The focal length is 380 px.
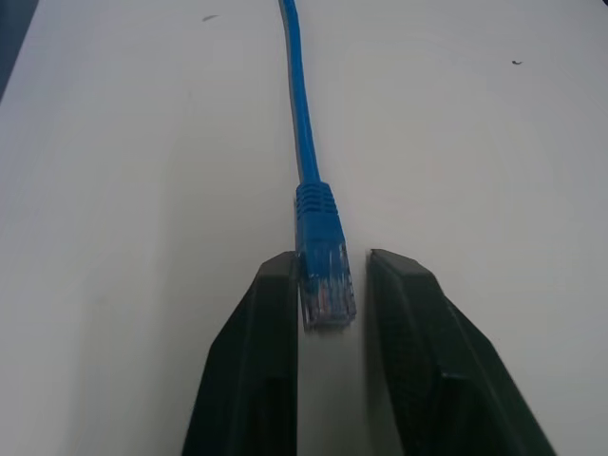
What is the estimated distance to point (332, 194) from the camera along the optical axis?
0.11 m

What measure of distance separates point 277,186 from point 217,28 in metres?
0.08

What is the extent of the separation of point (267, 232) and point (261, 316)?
0.132 ft

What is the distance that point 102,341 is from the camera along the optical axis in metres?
0.09

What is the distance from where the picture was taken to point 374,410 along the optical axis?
0.279 ft

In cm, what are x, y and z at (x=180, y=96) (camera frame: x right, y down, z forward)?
(-4.3, -4.7, 13.0)

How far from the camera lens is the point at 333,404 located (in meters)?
0.09

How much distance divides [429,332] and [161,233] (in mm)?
78

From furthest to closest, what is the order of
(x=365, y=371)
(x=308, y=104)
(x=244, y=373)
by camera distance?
(x=308, y=104) → (x=365, y=371) → (x=244, y=373)

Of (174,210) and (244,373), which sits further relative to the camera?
(174,210)

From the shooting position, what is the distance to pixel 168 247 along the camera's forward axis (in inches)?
4.17

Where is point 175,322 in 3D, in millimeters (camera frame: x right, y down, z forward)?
(-33, 24, 96)

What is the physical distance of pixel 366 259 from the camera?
102 millimetres

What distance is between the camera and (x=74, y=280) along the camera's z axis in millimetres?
102

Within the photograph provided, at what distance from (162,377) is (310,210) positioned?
55 mm

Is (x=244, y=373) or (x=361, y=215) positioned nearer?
(x=244, y=373)

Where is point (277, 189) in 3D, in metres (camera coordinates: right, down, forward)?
(-0.008, -0.012, 0.112)

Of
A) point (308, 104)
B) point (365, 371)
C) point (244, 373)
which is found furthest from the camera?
point (308, 104)

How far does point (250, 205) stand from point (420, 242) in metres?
0.05

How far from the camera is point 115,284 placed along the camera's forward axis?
10.1cm

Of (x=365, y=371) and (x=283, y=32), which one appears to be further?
(x=283, y=32)

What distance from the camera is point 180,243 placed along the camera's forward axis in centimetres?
10.6
